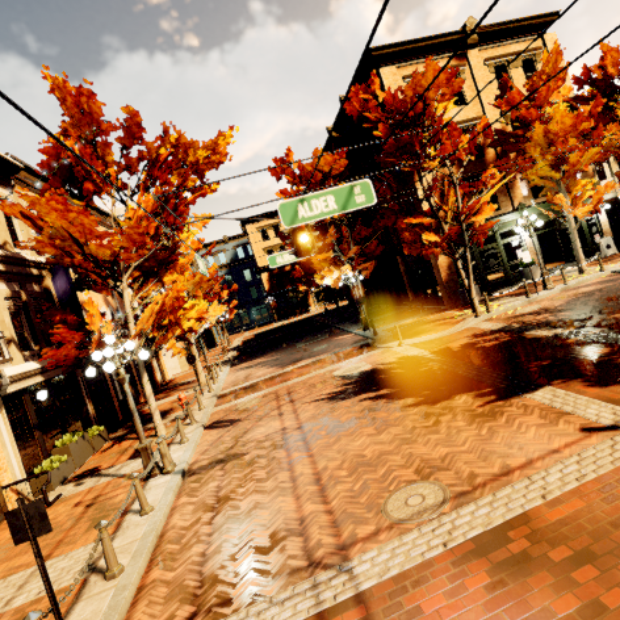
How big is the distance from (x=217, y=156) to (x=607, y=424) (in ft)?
47.6

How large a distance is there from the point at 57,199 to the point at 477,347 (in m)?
13.8

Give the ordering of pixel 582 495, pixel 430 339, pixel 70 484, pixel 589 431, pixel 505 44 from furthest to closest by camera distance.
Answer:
pixel 505 44 > pixel 430 339 > pixel 70 484 > pixel 589 431 > pixel 582 495

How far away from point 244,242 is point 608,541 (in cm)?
6850

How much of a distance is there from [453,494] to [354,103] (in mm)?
16870

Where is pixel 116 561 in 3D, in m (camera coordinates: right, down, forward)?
(-2.96, 3.86, 7.13)

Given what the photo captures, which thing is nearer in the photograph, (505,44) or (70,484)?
(70,484)

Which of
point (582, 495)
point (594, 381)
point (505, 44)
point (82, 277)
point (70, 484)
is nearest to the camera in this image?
point (582, 495)

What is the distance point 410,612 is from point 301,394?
1054 cm

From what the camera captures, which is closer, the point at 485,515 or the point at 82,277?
the point at 485,515

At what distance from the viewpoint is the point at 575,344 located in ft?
34.0

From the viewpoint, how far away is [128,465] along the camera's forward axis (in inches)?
512

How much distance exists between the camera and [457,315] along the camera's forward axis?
18898 mm

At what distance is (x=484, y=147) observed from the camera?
21.6 meters

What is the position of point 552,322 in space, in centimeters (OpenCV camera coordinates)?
(795, 39, 1315)

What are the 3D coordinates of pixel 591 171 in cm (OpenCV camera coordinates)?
(1628, -801, 2238)

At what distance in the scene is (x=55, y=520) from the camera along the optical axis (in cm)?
1059

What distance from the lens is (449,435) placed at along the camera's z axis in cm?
799

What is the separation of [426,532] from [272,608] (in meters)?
2.06

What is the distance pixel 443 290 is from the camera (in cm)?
2173

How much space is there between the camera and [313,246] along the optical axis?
10.9 metres

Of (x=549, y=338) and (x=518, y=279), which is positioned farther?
(x=518, y=279)

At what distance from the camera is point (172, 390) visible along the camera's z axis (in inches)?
1005
